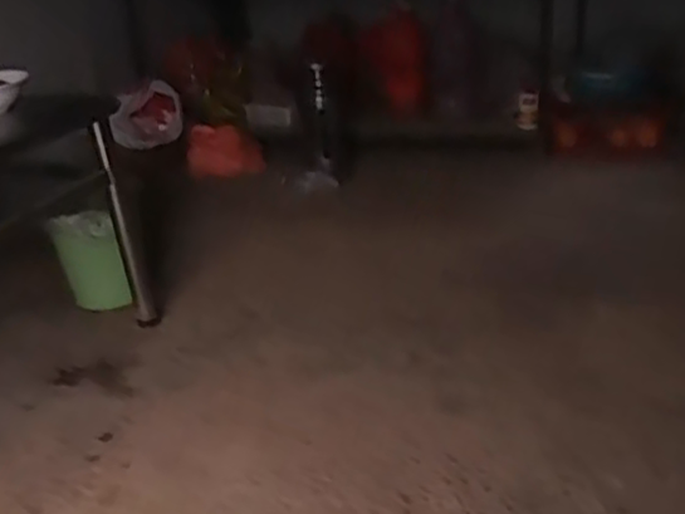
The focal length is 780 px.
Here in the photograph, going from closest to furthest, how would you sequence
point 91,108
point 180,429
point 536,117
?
1. point 180,429
2. point 91,108
3. point 536,117

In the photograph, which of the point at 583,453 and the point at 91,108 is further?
the point at 91,108

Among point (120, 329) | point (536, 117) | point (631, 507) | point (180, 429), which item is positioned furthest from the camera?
point (536, 117)

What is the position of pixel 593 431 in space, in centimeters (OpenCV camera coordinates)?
(42.6, 29.6, 131.4)

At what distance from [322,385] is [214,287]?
0.60 m

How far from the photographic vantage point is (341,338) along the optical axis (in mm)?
1575

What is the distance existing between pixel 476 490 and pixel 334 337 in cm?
46.6

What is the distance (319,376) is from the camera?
5.011 ft

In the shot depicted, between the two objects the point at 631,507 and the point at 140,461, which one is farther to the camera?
the point at 140,461

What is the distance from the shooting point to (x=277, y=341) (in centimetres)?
162.5

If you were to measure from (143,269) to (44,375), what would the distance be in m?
0.34

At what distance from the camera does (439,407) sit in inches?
55.87

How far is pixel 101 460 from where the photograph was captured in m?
1.42

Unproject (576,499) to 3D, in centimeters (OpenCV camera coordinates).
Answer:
(36.5, 37.9, 120.6)

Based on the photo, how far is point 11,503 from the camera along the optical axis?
1.32 metres

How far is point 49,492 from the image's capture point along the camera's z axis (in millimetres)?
1345

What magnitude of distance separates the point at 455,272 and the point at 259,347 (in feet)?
1.73

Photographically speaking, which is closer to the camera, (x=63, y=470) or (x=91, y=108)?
(x=63, y=470)

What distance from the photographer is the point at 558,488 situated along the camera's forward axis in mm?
1231

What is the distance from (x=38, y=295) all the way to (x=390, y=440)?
1.02 meters

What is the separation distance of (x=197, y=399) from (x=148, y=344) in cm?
30.2

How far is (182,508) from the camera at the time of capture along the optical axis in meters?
1.26

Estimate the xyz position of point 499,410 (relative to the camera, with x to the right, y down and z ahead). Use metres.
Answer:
(0.284, 0.278, 1.403)
